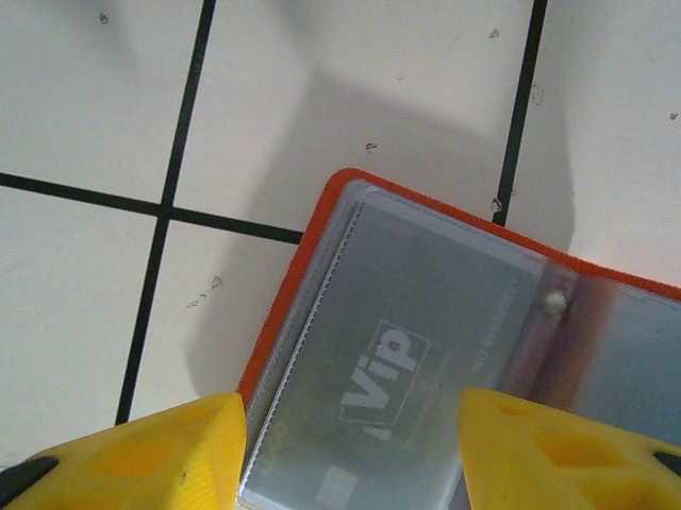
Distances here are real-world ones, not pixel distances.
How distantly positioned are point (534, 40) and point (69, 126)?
0.478ft

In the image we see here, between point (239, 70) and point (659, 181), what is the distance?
13.0 centimetres

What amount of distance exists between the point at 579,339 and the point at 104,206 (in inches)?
5.64

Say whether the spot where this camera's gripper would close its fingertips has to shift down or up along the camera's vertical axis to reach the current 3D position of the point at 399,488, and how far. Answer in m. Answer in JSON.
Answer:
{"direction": "down", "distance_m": 0.029}

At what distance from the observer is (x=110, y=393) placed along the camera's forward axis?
128mm

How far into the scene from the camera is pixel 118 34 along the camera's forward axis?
0.430 feet

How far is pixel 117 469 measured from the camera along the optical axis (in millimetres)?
71

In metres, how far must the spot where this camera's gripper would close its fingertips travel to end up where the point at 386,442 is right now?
0.030

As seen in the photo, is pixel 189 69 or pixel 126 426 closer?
pixel 126 426

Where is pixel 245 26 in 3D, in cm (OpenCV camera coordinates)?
(-2.9, -7.2, 12.9)

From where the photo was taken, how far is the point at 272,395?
11.9 centimetres

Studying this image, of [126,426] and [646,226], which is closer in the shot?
[126,426]

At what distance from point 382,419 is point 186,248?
7.6 centimetres

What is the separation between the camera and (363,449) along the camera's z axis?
0.116 metres

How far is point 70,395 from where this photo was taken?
0.129 metres

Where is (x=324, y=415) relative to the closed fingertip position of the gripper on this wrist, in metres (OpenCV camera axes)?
(-0.007, 0.009, 0.024)

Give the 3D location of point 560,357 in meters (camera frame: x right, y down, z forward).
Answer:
(0.060, 0.027, 0.114)

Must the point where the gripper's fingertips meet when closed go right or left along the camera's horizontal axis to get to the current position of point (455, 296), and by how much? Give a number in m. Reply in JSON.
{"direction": "right", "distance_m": 0.029}

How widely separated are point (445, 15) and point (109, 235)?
0.123 meters

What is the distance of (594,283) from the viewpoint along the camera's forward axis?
113 mm

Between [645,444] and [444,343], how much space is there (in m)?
0.053

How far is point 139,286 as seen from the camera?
129mm

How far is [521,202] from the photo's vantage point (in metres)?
0.124

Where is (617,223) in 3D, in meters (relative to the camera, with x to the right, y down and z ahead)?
(0.082, -0.011, 0.123)
